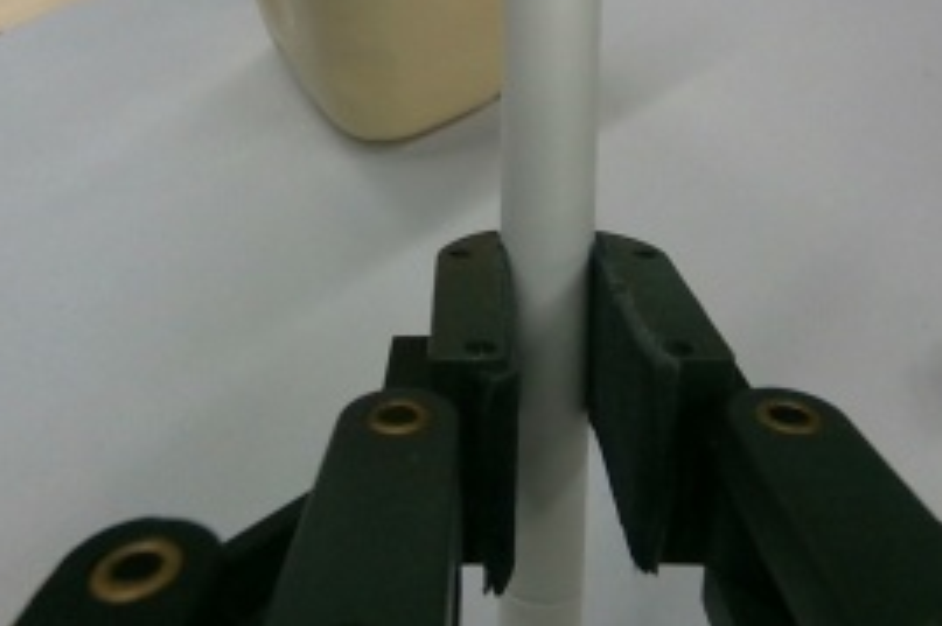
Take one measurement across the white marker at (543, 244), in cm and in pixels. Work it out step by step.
Physical size ≈ 1.1 cm
Opposite edges: (504, 244), (588, 245)
Size in the image = √((588 − 504)² + (245 − 244)²) = 84 px
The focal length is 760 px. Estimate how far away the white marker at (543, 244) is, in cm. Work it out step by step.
Distance = focal length × physical size ÷ size in the image = 760 × 1.1 ÷ 84 = 10.0 cm
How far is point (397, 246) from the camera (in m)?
0.22
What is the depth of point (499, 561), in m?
0.08
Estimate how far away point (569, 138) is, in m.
0.09
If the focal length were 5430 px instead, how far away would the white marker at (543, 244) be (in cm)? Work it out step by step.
Distance = focal length × physical size ÷ size in the image = 5430 × 1.1 ÷ 84 = 71.1 cm
